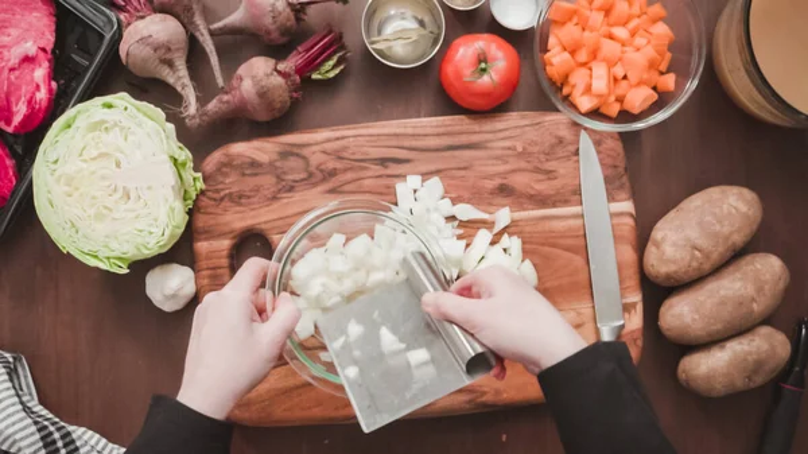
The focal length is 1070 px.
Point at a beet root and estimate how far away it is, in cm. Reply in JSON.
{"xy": [274, 82], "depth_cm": 105.3}
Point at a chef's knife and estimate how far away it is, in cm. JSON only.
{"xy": [601, 244], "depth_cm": 105.7}
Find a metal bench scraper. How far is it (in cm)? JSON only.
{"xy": [400, 348], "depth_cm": 91.0}
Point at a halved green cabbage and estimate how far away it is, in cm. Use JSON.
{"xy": [113, 182], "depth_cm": 102.3}
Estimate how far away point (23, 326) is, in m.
1.114
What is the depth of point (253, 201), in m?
1.069
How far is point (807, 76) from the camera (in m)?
1.037
